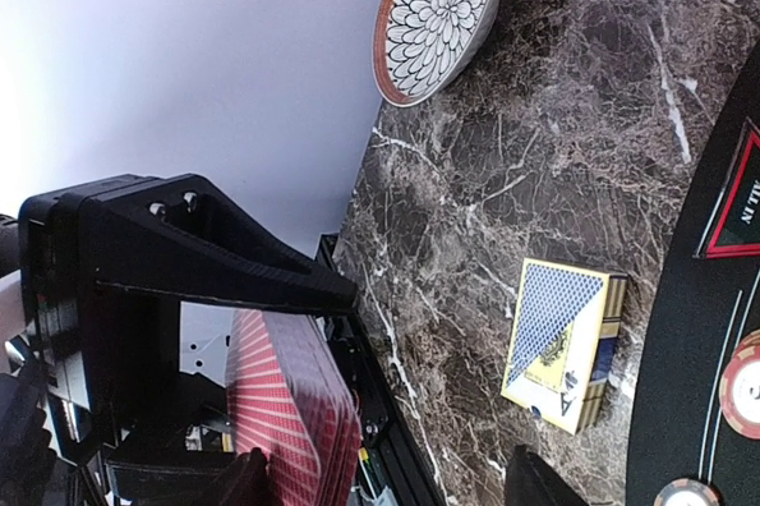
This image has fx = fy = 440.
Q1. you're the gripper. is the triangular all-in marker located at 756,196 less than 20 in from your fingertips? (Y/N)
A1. Y

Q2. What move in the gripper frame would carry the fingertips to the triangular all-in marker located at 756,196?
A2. 6.4 in to the right, then 1.9 in up, then 3.1 in forward

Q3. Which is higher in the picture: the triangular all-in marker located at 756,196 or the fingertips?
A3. the triangular all-in marker located at 756,196

